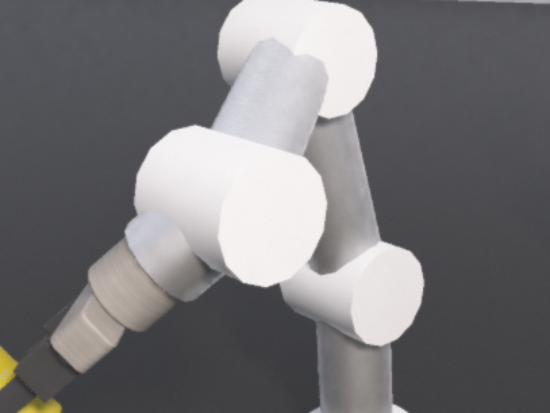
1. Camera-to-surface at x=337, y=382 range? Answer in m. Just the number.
1.1
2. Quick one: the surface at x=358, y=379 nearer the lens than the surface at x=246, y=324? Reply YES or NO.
YES
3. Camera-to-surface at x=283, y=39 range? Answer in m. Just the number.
0.9
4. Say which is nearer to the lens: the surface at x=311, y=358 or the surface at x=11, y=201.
surface at x=311, y=358
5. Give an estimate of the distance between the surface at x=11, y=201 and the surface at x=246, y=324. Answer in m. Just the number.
0.7
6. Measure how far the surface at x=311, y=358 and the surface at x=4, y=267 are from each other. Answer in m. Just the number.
0.6
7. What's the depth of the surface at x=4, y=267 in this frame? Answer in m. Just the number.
1.7
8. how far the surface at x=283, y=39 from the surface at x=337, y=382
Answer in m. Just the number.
0.4
